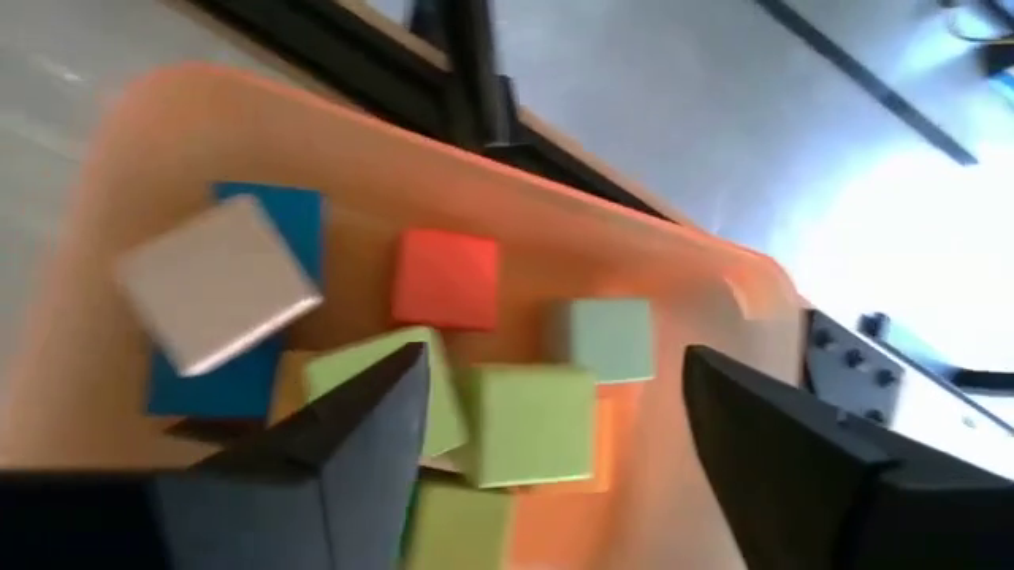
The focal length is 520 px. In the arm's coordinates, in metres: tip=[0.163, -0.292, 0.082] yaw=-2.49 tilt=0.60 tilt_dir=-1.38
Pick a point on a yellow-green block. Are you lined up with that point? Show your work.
Yellow-green block: pixel (460, 540)
Where the gripper would land, going straight down: (505, 370)
Gap right in the picture ≈ -0.010 m
Gap up in the picture ≈ -0.045 m
Picture right, in the arm's axes = (cos(yaw), sin(yaw)) = (cos(-2.49), sin(-2.49)) = (-0.795, -0.606)
Picture up, in the arm's axes = (-sin(yaw), cos(yaw)) = (0.606, -0.795)
Move = gap right * picture right + gap up * picture up = -0.010 * (-0.795, -0.606) + (-0.045) * (0.606, -0.795) = (-0.019, 0.042) m
Goal = tip + move = (0.163, -0.292) + (-0.019, 0.042) = (0.144, -0.250) m
Length of the move = sqrt((-0.019)^2 + 0.042^2) = 0.046 m
Lined up (within 0.02 m)? 0.046 >= 0.02, so no
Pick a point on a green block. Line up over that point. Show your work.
Green block: pixel (529, 402)
Where the gripper would land, going straight down: (505, 370)
Gap right in the picture ≈ 0.008 m
Gap up in the picture ≈ -0.008 m
Picture right, in the arm's axes = (cos(yaw), sin(yaw)) = (cos(-2.49), sin(-2.49)) = (-0.795, -0.606)
Picture up, in the arm's axes = (-sin(yaw), cos(yaw)) = (0.606, -0.795)
Move = gap right * picture right + gap up * picture up = 0.008 * (-0.795, -0.606) + (-0.008) * (0.606, -0.795) = (-0.011, 0.002) m
Goal = tip + move = (0.163, -0.292) + (-0.011, 0.002) = (0.152, -0.290) m
Length of the move = sqrt((-0.011)^2 + 0.002^2) = 0.011 m
Lined up before moving (within 0.02 m)? 0.011 < 0.02, so yes
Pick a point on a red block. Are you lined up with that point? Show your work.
Red block: pixel (449, 262)
Where the gripper would land, going straight down: (505, 370)
Gap right in the picture ≈ -0.013 m
Gap up in the picture ≈ 0.034 m
Picture right, in the arm's axes = (cos(yaw), sin(yaw)) = (cos(-2.49), sin(-2.49)) = (-0.795, -0.606)
Picture up, in the arm's axes = (-sin(yaw), cos(yaw)) = (0.606, -0.795)
Move = gap right * picture right + gap up * picture up = -0.013 * (-0.795, -0.606) + 0.034 * (0.606, -0.795) = (0.031, -0.019) m
Goal = tip + move = (0.163, -0.292) + (0.031, -0.019) = (0.194, -0.311) m
Length of the move = sqrt(0.031^2 + (-0.019)^2) = 0.036 m
Lined up (within 0.02 m)? 0.036 >= 0.02, so no
